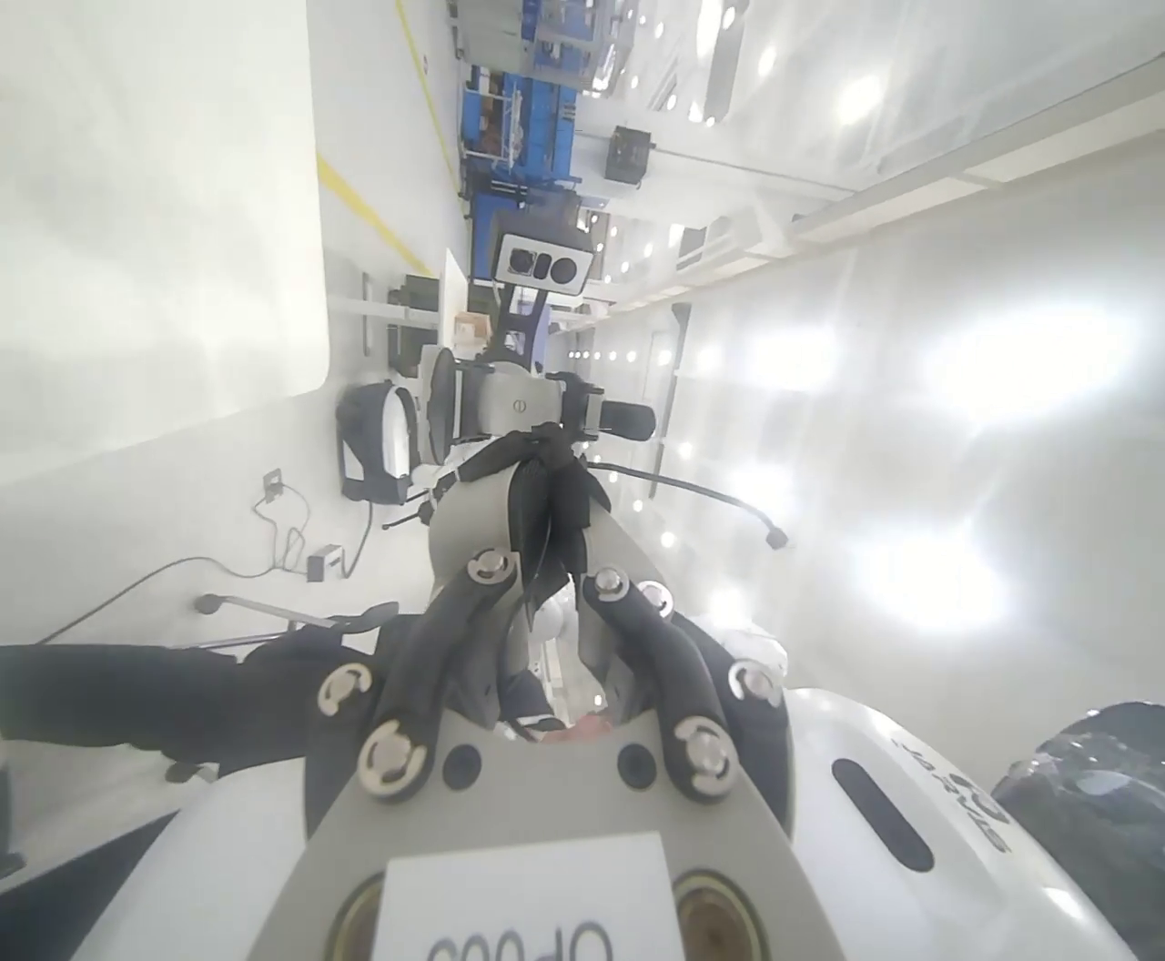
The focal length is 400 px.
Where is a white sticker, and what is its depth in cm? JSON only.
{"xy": [596, 899], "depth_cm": 4.8}
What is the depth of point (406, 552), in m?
3.52
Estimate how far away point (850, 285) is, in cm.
430.2
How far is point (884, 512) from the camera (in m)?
3.80
